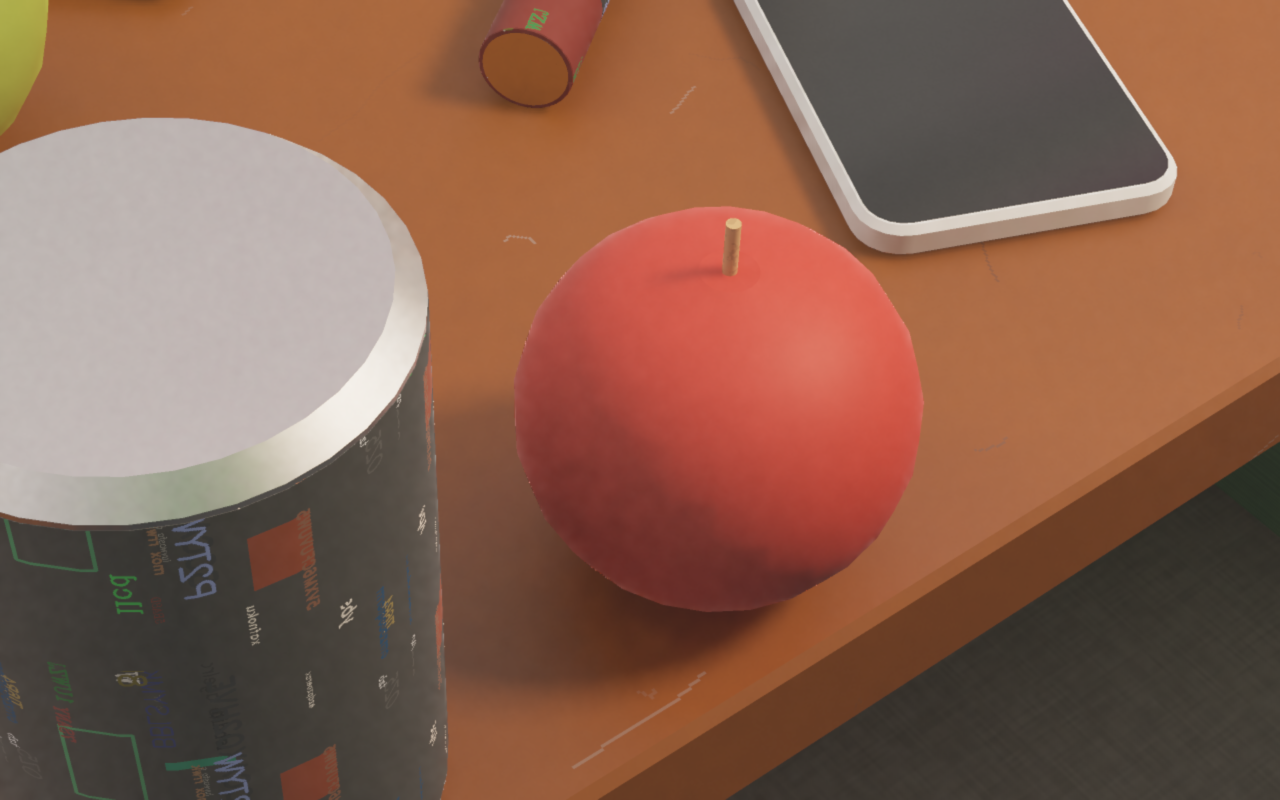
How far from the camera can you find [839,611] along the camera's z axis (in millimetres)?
395

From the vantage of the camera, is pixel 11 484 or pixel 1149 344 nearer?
pixel 11 484

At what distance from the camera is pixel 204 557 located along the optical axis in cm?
27.2

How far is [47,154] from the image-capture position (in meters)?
0.304

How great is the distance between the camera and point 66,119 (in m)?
0.479

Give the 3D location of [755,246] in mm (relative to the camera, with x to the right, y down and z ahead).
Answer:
(19, -25, 365)

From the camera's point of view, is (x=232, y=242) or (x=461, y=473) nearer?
(x=232, y=242)

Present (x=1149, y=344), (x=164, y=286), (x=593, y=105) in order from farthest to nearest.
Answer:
1. (x=593, y=105)
2. (x=1149, y=344)
3. (x=164, y=286)

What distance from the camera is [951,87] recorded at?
48.4cm

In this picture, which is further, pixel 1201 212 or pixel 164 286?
pixel 1201 212

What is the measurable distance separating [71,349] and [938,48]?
10.35 inches

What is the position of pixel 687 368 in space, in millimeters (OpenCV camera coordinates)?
(7, -5, 351)

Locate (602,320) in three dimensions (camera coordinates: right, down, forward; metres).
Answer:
(-0.006, -0.013, 0.359)

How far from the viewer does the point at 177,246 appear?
292mm

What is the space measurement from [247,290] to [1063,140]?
9.26 inches

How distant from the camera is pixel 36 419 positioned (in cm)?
27.1

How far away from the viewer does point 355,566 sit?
0.291 meters

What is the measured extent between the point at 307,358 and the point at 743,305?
96mm

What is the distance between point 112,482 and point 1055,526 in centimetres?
20.8

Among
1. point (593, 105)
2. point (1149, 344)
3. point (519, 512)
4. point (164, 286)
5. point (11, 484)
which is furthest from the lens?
point (593, 105)

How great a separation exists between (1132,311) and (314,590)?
218 millimetres

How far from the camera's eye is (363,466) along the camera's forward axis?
11.05 inches

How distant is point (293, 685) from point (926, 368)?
0.177m
